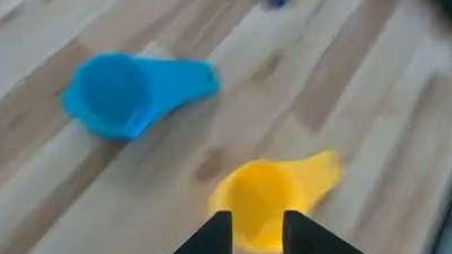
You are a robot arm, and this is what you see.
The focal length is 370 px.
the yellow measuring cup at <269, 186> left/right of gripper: right
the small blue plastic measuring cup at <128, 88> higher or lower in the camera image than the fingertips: higher
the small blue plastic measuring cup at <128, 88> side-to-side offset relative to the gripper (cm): left 9
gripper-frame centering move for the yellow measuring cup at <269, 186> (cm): right 2; down 6
